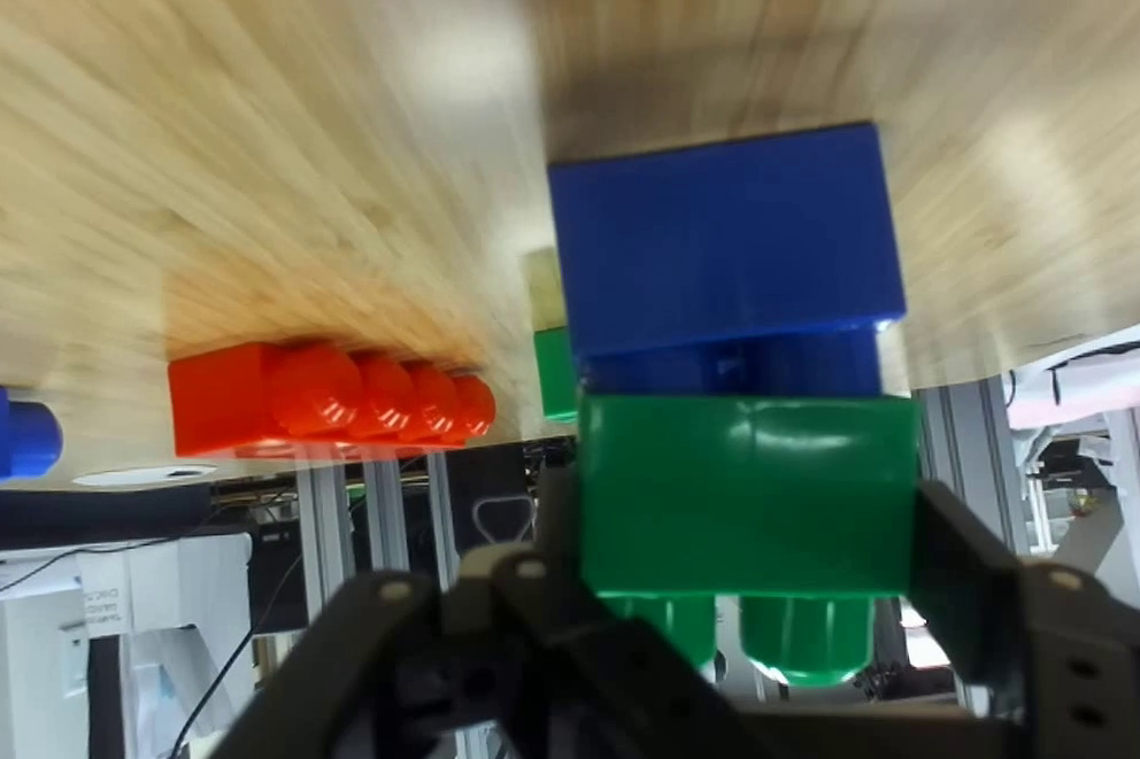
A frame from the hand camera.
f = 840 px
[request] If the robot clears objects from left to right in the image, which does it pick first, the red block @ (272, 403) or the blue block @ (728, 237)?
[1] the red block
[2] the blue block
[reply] [1] the red block
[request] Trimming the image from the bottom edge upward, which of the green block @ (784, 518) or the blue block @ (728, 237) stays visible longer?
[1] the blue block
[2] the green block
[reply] [1] the blue block
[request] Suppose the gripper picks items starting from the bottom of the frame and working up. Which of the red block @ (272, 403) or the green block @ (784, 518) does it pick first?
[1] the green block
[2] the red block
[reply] [1] the green block
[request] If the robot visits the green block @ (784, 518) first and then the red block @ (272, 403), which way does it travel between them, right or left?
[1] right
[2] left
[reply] [2] left
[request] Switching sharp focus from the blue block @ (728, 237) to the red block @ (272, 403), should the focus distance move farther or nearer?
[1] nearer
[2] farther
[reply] [2] farther
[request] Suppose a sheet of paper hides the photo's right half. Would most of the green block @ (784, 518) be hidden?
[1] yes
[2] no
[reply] [1] yes
